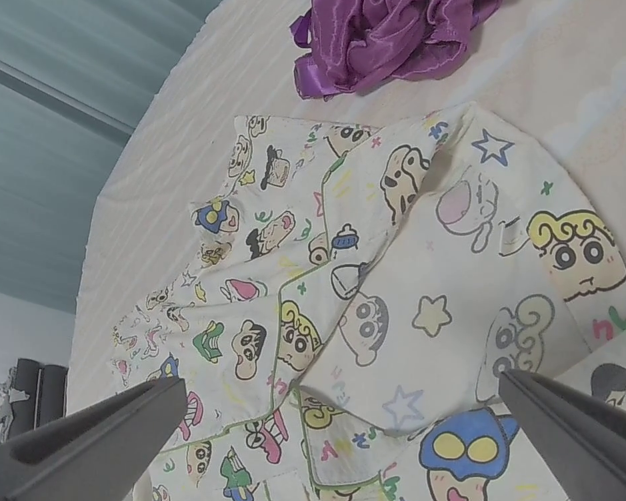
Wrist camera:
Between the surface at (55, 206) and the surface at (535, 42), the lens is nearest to the surface at (535, 42).
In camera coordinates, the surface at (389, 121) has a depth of 25 cm.
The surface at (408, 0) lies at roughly 19 cm from the camera.
